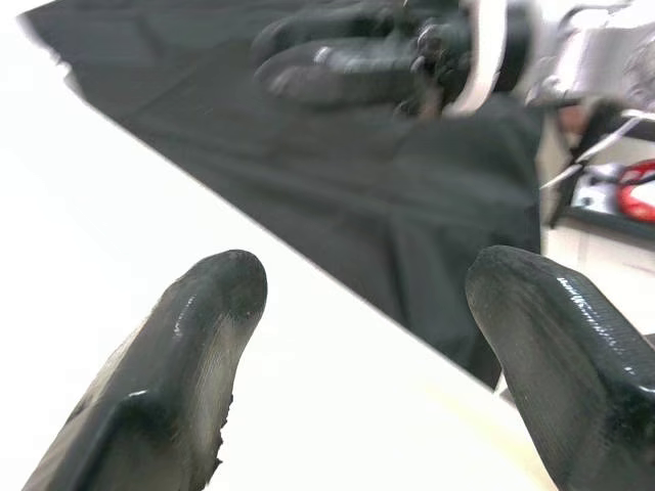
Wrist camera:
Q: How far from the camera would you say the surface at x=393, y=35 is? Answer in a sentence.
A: I'd say 0.194m.
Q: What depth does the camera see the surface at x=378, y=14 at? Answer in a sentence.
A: It's roughly 0.193m from the lens.
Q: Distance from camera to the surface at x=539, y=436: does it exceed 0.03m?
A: yes
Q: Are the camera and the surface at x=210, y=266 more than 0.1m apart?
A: no
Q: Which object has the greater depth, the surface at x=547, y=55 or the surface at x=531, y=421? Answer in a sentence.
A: That's the surface at x=547, y=55.
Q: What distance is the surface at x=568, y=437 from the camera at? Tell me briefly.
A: Estimated at 0.065m.
